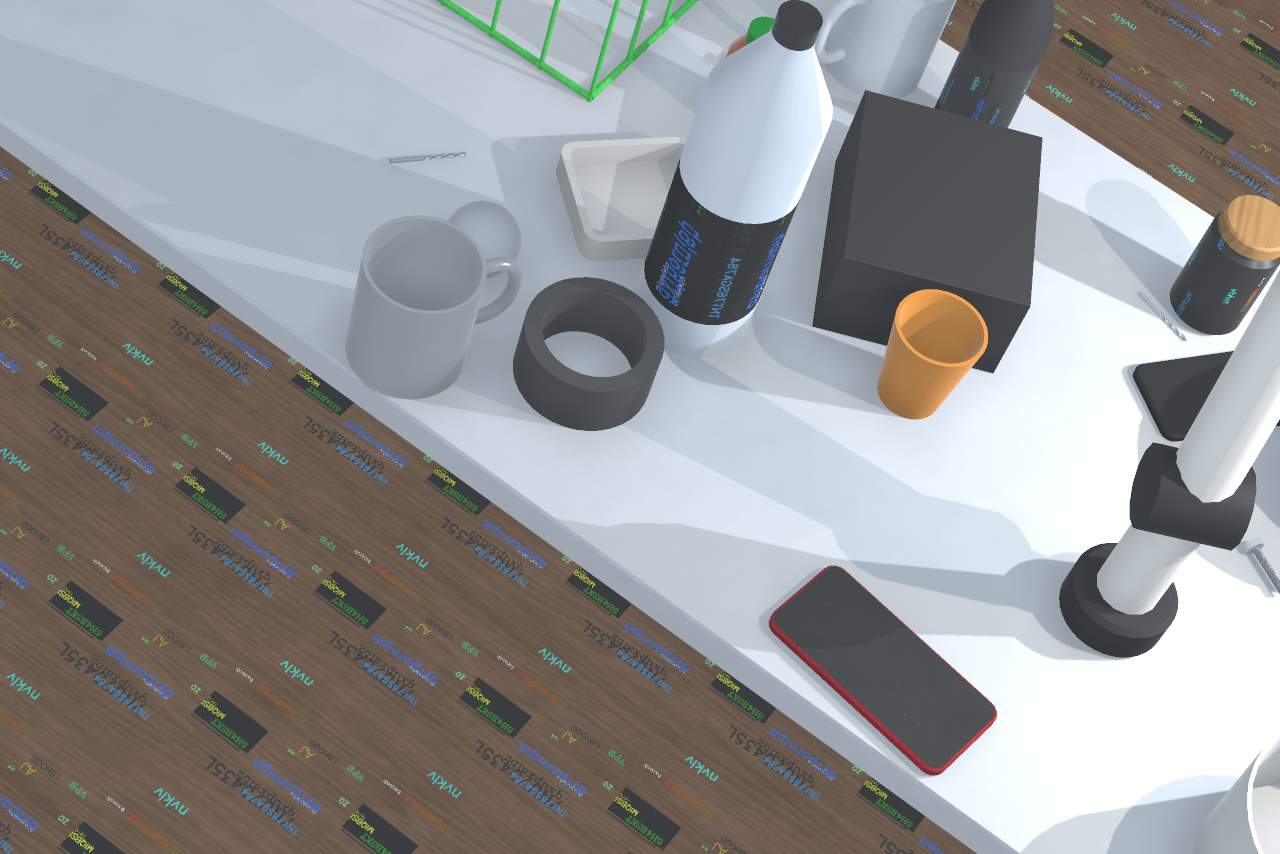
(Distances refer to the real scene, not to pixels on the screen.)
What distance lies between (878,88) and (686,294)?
33.8 centimetres

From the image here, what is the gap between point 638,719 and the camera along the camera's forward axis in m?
2.397

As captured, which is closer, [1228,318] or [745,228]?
[745,228]

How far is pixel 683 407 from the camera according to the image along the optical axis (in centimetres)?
176.9

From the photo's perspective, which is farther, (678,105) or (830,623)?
(678,105)

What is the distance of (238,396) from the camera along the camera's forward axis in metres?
2.515

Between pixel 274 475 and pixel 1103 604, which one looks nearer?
pixel 1103 604

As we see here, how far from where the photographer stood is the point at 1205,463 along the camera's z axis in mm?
1575

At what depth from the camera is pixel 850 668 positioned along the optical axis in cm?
166.1

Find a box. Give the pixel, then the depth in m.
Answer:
[929, 220], 1.810 m

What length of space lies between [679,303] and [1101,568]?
0.351 meters

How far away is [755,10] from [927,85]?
0.155 metres

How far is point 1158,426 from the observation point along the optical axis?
1851 mm

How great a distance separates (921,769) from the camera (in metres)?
1.633

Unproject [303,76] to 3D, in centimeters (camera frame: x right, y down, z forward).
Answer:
(-25.8, -26.8, 187.5)

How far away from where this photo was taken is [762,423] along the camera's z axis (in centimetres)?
177.6

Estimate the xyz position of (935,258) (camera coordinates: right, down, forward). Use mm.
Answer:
(216, -123, 1789)

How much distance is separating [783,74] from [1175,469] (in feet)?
1.189
